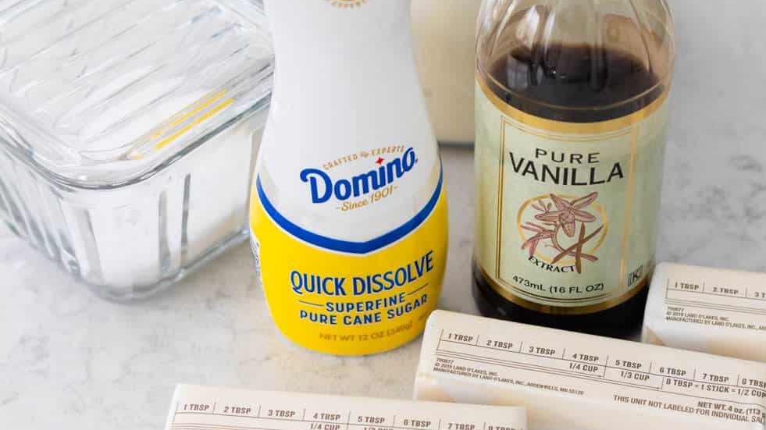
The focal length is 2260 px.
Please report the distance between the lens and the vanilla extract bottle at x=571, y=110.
29.5 inches
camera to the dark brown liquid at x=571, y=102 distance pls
29.5 inches
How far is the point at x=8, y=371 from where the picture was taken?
32.2 inches
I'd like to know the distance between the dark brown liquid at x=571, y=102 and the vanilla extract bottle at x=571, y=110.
0.1 inches
